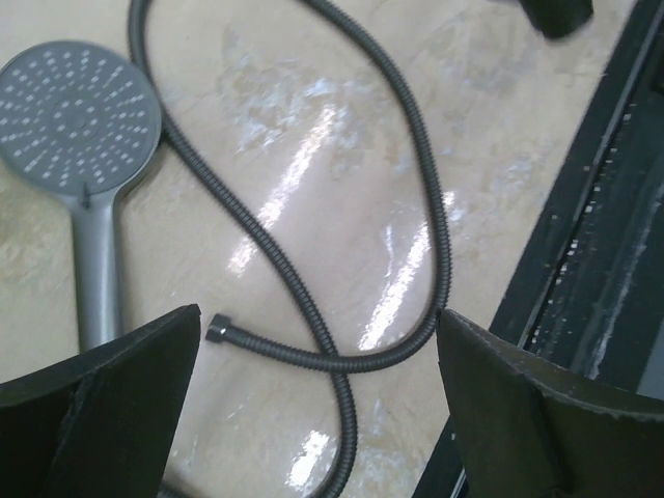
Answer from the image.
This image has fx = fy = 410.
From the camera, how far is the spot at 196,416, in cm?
Looks like 31.1cm.
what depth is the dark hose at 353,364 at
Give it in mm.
Somewhere near 314mm.
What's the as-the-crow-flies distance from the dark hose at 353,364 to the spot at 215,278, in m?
Best guess: 0.130m.
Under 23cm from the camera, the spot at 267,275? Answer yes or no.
no
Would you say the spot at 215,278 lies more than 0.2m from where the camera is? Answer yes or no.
yes
